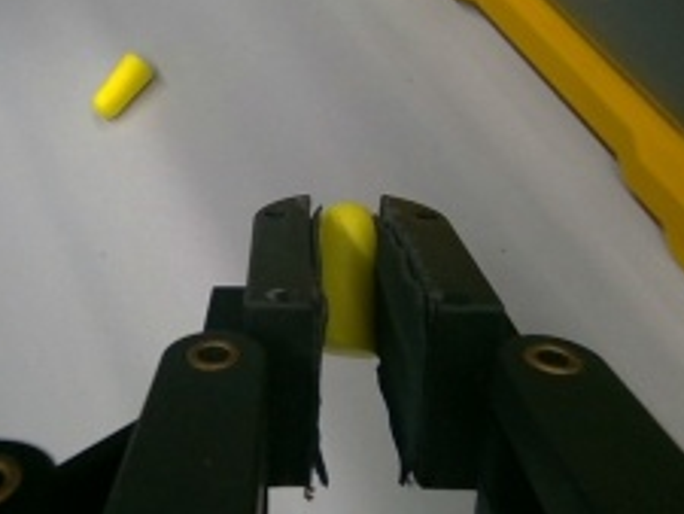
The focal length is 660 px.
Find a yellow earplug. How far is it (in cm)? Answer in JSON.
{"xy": [351, 278], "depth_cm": 9.1}
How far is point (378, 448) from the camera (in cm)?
18.8
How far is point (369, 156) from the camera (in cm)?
23.1
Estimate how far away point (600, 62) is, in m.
0.210
